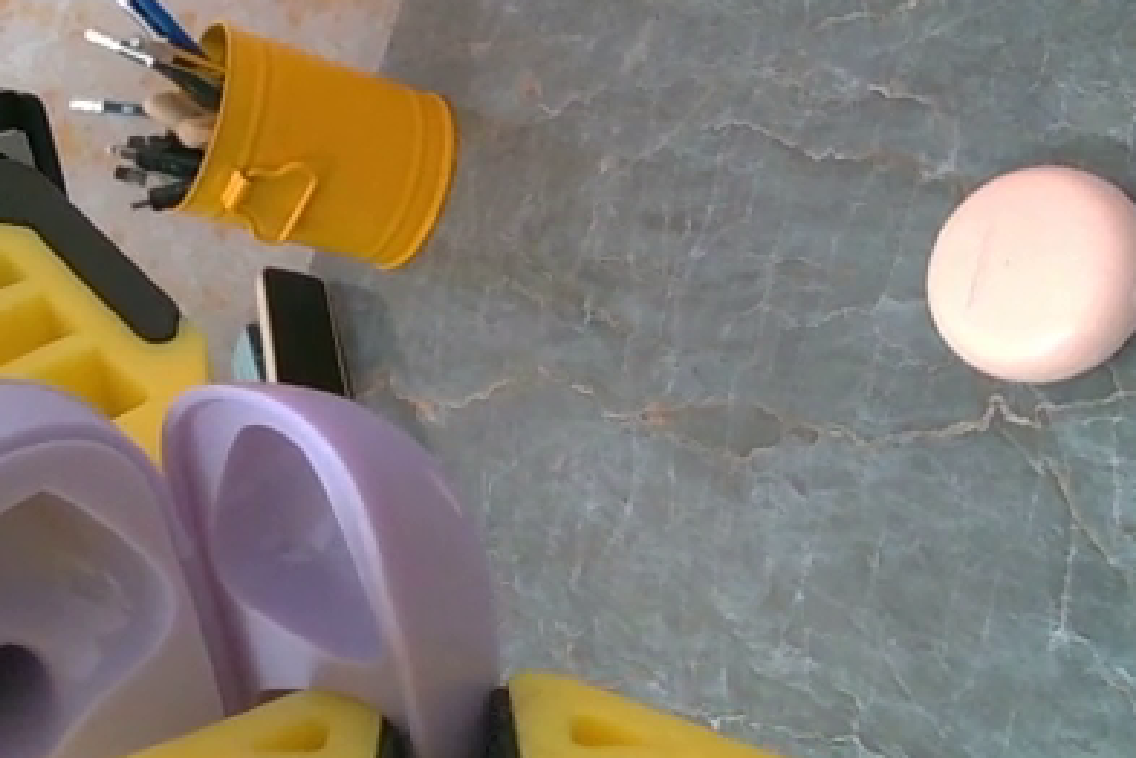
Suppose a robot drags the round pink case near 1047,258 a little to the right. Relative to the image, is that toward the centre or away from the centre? away from the centre
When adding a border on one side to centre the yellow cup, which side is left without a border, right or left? right
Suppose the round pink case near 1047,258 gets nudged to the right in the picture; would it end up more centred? no
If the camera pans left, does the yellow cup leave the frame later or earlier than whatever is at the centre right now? later
